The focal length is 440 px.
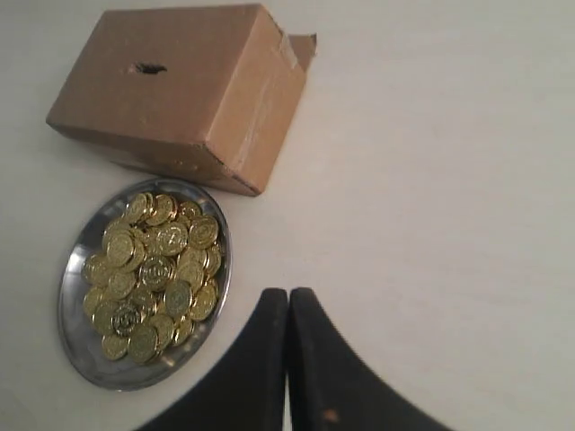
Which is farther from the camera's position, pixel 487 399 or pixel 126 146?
pixel 126 146

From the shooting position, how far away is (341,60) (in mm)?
456

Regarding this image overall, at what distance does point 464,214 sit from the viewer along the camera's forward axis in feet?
1.140

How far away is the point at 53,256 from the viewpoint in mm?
514

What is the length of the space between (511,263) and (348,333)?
131 mm

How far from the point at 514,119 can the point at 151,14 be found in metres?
0.339

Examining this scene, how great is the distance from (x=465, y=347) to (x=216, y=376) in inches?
11.18

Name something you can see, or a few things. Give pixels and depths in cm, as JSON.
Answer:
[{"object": "box", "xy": [180, 89], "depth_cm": 36.9}, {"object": "plate", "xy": [75, 345], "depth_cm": 43.8}]

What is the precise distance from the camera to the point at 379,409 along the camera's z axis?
66mm

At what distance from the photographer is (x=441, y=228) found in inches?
13.78

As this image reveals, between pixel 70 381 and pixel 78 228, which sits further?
pixel 78 228

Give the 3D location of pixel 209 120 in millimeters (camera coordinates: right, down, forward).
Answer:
(-59, -60, 343)

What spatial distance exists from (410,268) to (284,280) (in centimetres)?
10.7

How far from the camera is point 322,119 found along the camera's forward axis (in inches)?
17.18

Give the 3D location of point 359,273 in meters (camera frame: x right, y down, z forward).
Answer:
(0.060, 0.061, 0.362)

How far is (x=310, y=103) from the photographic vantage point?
1.479 feet

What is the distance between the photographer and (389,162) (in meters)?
0.390
